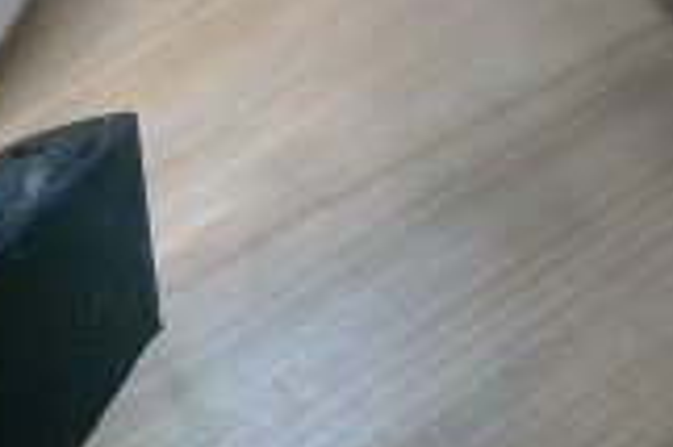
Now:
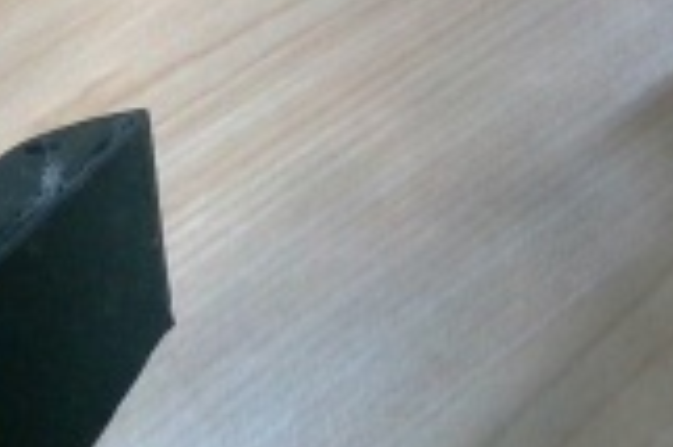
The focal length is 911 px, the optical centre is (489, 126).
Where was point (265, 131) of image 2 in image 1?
[418, 314]
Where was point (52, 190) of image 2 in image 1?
on the gripper
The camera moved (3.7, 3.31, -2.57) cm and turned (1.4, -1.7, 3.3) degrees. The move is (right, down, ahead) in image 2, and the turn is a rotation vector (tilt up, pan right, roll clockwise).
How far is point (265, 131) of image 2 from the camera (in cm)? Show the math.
Match in image 1: (418, 314)
Lens distortion: small
Without the rotation = (418, 314) rotated by (-1.4, 1.7, -3.3) degrees = (456, 340)
Parallax in y = 340 − 131 = 209 px
Pixels from centre = 340 − 126 = 214 px
Depth = (focal length × move down − pixels from centre × move ahead) ÷ parallax = (911 × 3.31 − 214 × (-2.57)) ÷ 209 = (3015.41 − (-549.98)) ÷ 209 = 3565.39 ÷ 209 = 17.1 cm
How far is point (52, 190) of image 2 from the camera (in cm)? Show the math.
Match in image 1: it moves with the camera, so can't triangulate
Depth by eye ≈ 7.7 cm
